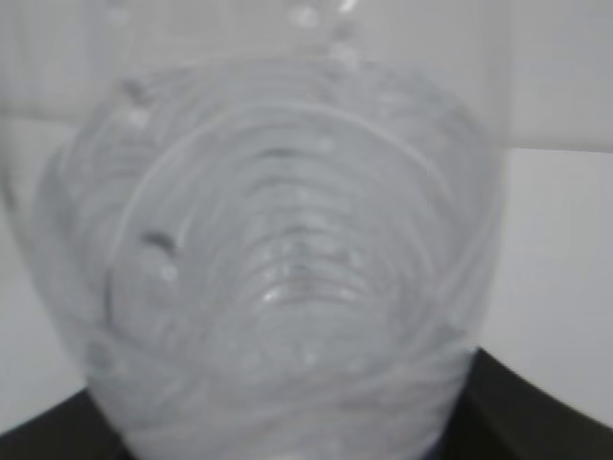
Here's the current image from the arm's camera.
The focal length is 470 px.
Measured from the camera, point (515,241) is 13.7 inches away.
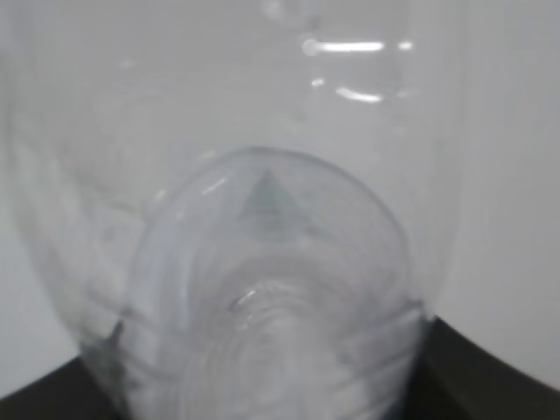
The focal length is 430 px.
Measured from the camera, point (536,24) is 13.2 inches away.
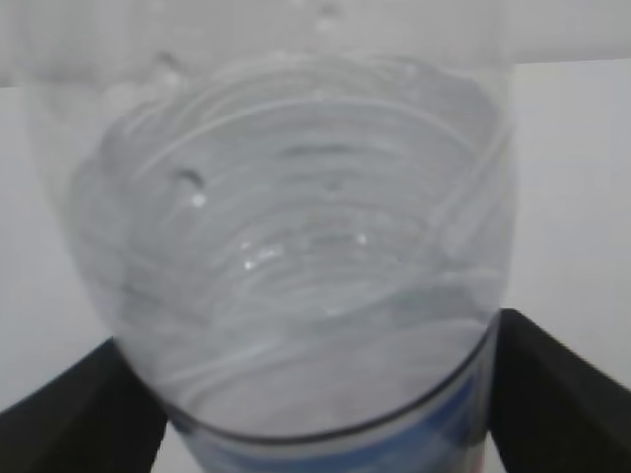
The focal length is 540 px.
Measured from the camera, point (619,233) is 9.8 inches away.
